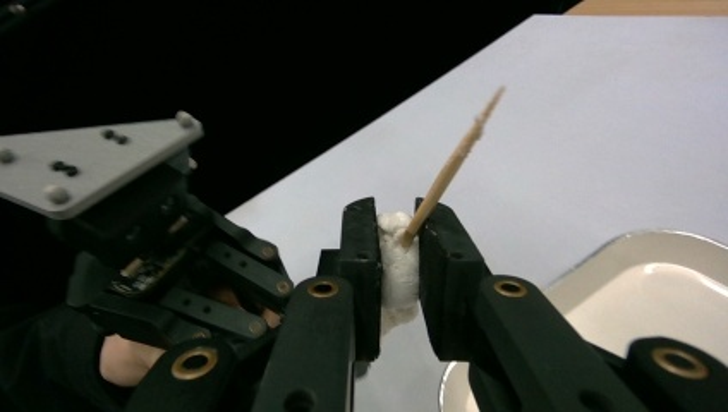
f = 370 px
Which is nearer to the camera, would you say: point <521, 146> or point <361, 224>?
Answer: Point <361, 224>.
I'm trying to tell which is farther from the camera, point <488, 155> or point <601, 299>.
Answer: Point <488, 155>.
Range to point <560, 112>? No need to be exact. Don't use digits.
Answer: Thirty-two centimetres.
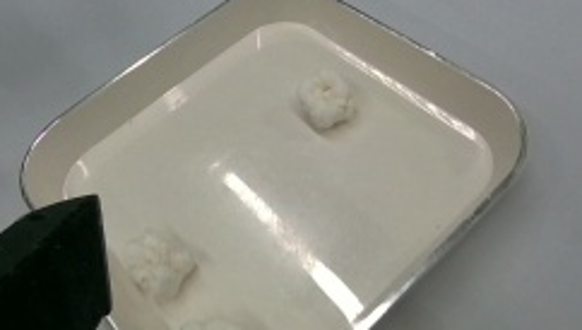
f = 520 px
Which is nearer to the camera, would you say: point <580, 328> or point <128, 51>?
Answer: Point <580, 328>.
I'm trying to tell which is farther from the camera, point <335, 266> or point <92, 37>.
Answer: Point <92, 37>.
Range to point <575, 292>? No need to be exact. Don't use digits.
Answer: Sixteen centimetres.
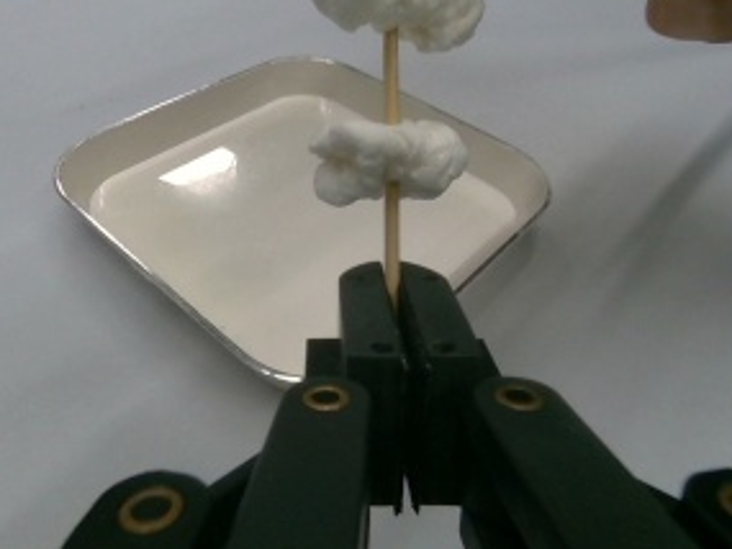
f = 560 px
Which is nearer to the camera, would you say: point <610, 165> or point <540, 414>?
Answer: Point <540, 414>.
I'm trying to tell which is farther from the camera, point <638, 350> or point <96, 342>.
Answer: Point <638, 350>.
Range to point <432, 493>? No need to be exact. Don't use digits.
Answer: Eight centimetres.
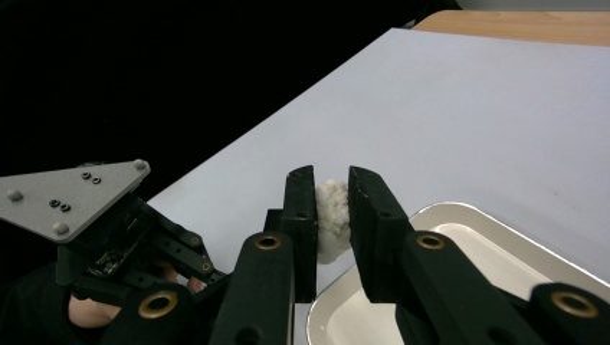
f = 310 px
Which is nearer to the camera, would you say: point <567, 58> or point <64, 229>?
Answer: Point <64, 229>.
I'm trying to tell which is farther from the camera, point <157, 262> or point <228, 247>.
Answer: Point <228, 247>.
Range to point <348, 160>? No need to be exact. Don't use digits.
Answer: Thirty-five centimetres.
